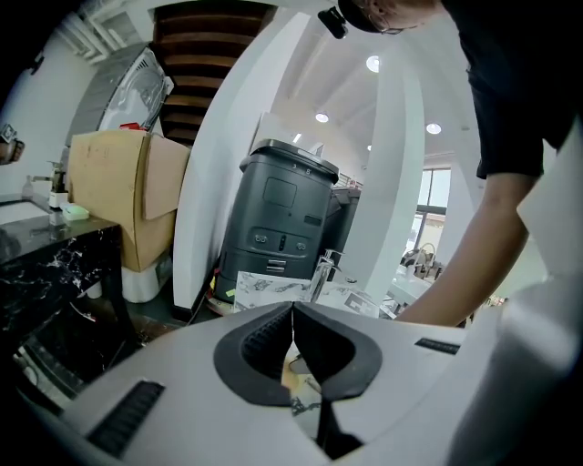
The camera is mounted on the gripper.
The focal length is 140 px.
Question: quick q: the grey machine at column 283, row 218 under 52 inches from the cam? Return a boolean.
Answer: True

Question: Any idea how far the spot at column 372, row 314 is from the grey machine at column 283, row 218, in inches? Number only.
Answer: 22.9

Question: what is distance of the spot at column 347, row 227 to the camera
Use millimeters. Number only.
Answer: 987

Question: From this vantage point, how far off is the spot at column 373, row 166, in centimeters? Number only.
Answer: 64.2

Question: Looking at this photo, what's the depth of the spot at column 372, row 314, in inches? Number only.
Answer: 7.1

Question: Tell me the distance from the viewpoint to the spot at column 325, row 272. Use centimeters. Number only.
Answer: 37.4

